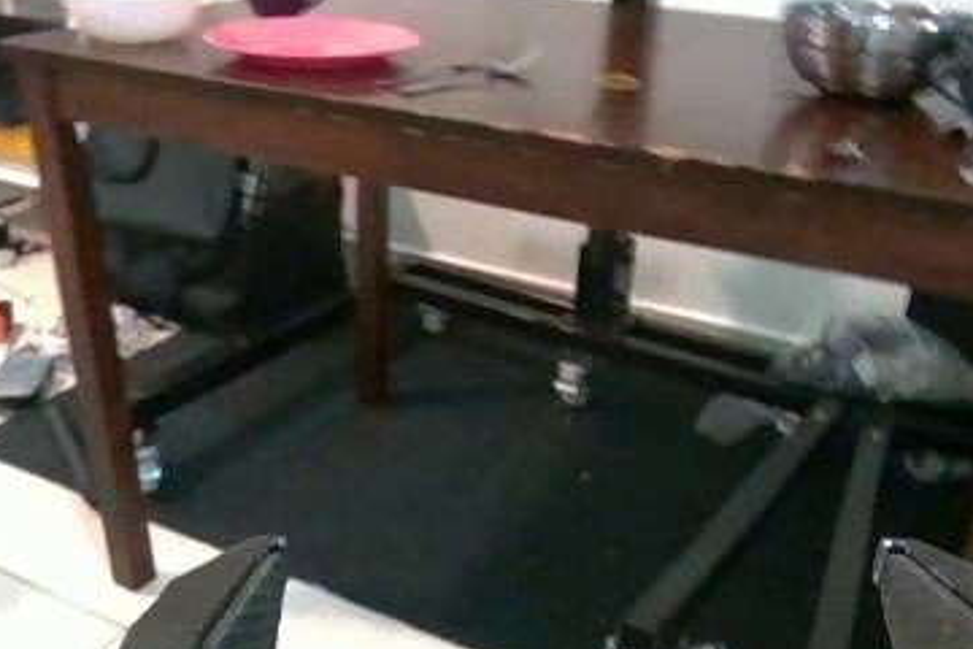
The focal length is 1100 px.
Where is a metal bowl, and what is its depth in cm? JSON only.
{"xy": [877, 47], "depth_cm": 83.2}
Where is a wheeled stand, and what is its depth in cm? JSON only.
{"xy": [839, 585], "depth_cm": 117.4}
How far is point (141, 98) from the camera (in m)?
0.966
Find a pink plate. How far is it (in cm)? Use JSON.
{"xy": [312, 36], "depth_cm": 98.7}
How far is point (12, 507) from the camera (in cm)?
145.8
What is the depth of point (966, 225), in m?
0.675
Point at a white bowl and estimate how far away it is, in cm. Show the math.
Position in the image: (136, 4)
Opposite edges: (66, 9), (204, 9)
Span in the image = 204 - 66 = 138 px
Real span ≈ 12.6 cm
Depth = focal length × real span / span in the image = 1100 × 12.6 / 138 = 100.4 cm
